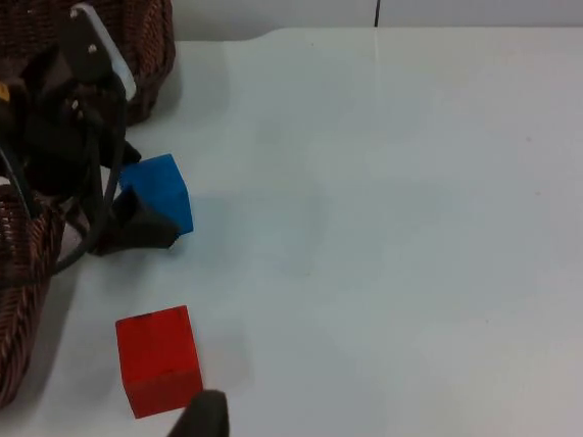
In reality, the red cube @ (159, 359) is 1.9 in wide.
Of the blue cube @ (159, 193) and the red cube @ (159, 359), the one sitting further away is the blue cube.
